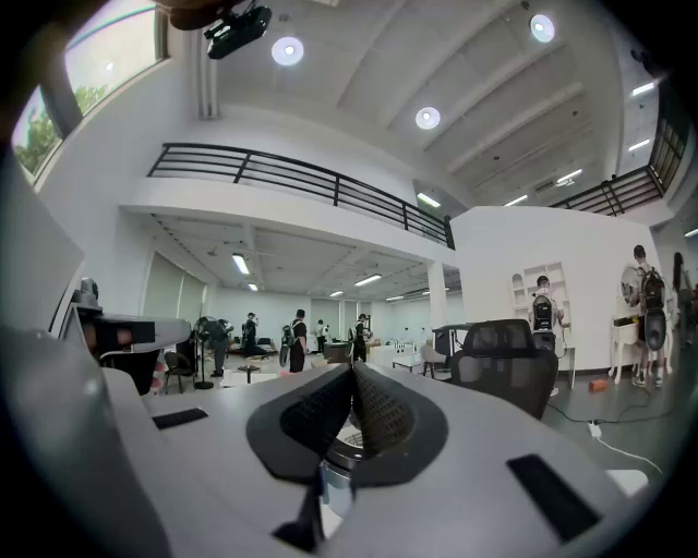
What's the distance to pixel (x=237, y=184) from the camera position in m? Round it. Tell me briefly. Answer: Somewhere near 1.8 m.
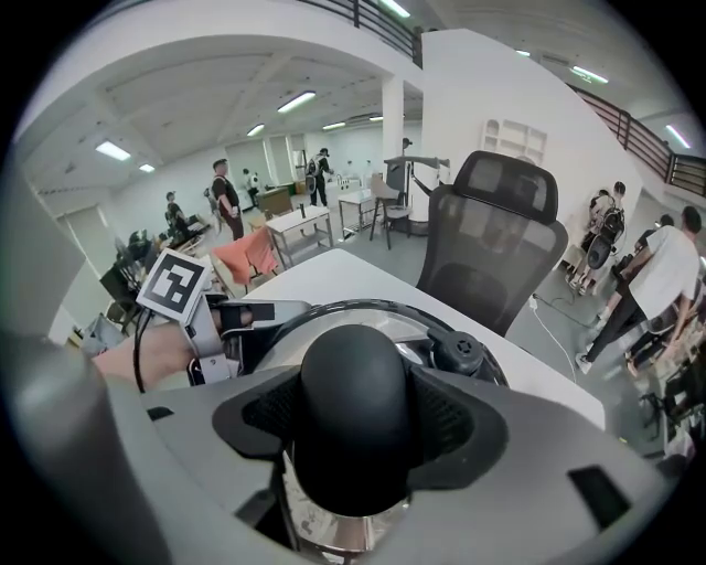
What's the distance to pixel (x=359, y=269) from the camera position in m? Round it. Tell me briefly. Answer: Somewhere near 0.6 m.
